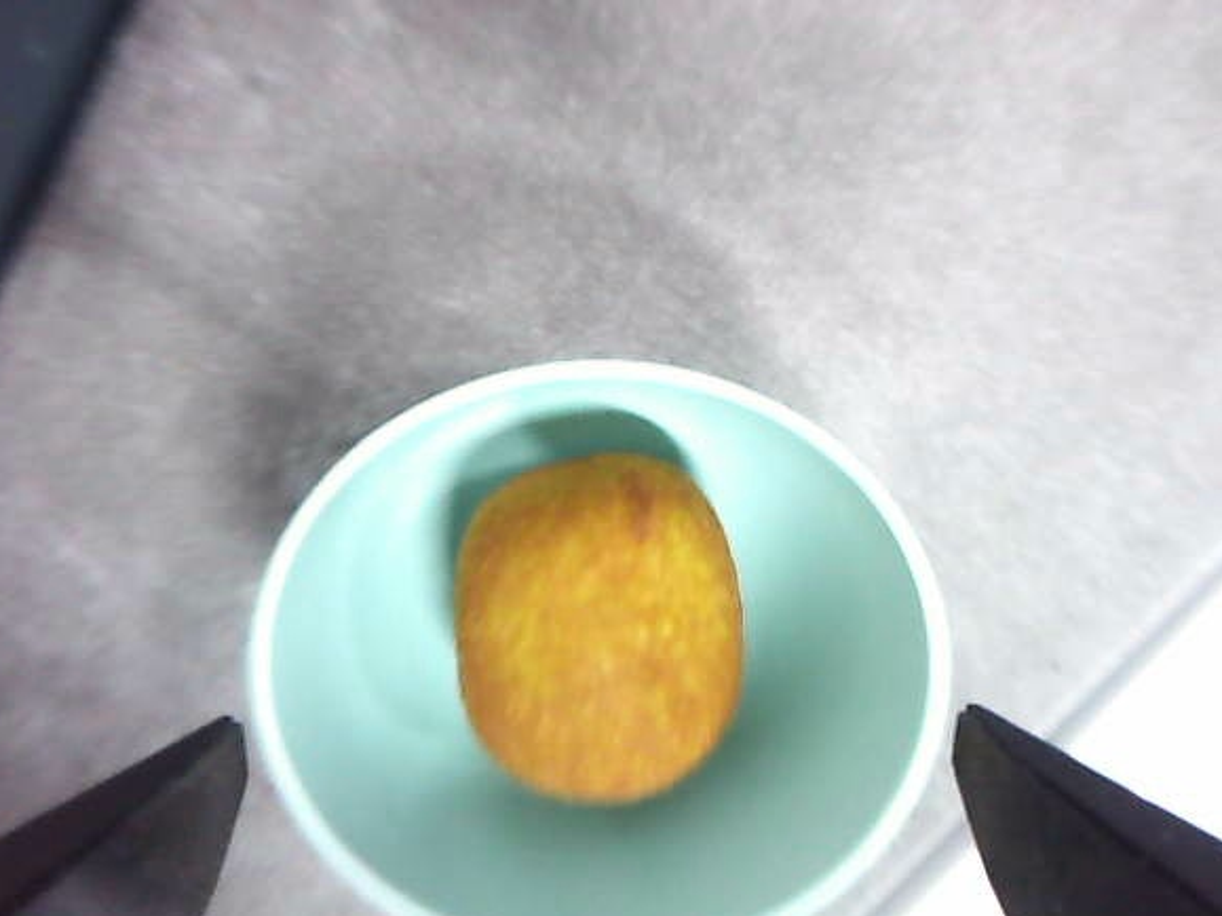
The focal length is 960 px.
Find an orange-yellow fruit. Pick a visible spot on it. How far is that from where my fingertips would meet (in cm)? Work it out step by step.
Where the fingertips would meet: at (612, 738), depth ~ 12.3 cm
Orange-yellow fruit: at (600, 625), depth ~ 17.6 cm
Ahead = object depth - fingertip depth = 17.6 - 12.3 = 5.3 cm
Right of the fingertips ~ -0.2 cm
Down from the fingertips ~ -0.8 cm
Total distance = sqrt(ahead**2 + right**2 + down**2) = sqrt(5.3**2 + (-0.2)**2 + (-0.8)**2) = 5.4 cm
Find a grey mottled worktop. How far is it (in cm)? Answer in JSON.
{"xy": [864, 254], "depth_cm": 19.8}
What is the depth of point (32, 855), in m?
0.087
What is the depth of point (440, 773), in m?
0.209
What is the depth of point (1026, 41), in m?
0.185
